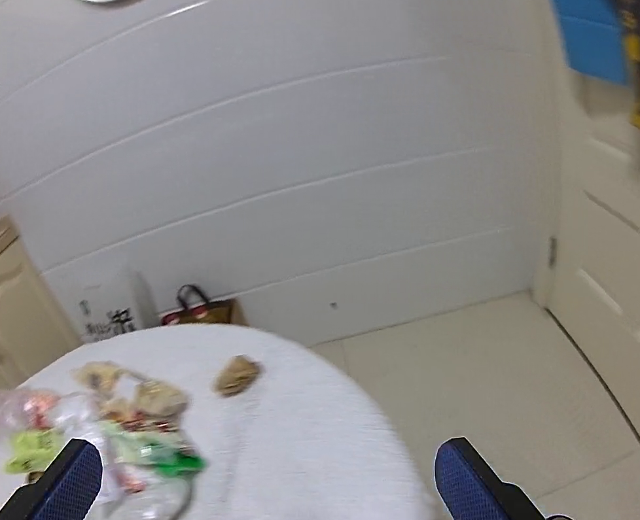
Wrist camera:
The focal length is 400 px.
How much distance separates the camera from the white cloth at (307, 485) in centimeters?
25.0 centimetres

Tell me the distance from the viewpoint to the point at (524, 469). Measure in centimeters.
82.2 centimetres

does the point at (393, 316) exceed 200 centimetres in distance from the camera
(yes/no)
no

Compute the depth of the point at (456, 328) in camera coordinates. Measure in centimeters.
131.1 centimetres

